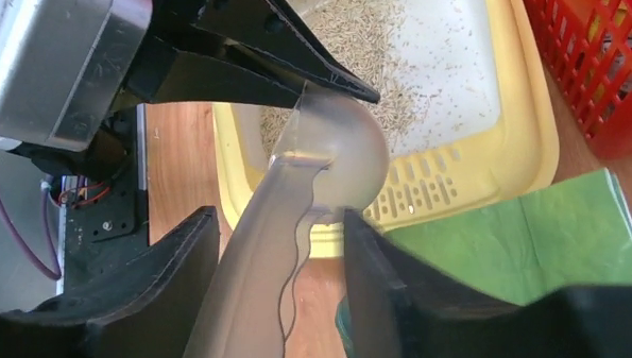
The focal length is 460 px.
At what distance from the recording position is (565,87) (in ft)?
1.335

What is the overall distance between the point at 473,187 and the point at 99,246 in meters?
0.422

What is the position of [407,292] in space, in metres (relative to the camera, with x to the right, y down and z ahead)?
(0.016, 0.019, 0.081)

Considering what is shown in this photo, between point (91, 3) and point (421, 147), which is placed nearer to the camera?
point (91, 3)

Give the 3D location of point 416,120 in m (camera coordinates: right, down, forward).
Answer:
(0.100, -0.059, 0.466)

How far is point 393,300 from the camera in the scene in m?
0.078

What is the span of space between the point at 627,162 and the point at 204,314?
1.366 ft

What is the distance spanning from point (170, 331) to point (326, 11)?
0.502 metres

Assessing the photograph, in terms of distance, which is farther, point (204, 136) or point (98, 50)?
point (204, 136)

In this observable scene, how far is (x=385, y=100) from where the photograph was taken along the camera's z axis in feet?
1.576

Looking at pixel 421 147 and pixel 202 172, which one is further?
pixel 202 172

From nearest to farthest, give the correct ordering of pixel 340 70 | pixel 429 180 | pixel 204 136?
pixel 340 70, pixel 429 180, pixel 204 136

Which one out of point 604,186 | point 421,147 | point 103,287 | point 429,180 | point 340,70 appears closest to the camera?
point 103,287

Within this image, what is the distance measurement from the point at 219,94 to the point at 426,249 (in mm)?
121

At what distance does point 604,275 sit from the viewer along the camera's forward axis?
0.171 m

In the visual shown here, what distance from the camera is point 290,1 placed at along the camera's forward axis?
554 millimetres

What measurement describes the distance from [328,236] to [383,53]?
0.232 m

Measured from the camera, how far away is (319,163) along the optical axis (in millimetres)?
178

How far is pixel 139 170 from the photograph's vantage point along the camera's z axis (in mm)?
542

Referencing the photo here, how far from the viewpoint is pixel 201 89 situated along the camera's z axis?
16.2 cm

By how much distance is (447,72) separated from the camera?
1.549ft

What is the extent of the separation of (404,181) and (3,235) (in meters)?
0.535

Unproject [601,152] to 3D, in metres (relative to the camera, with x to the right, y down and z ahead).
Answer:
(0.237, -0.023, 0.397)
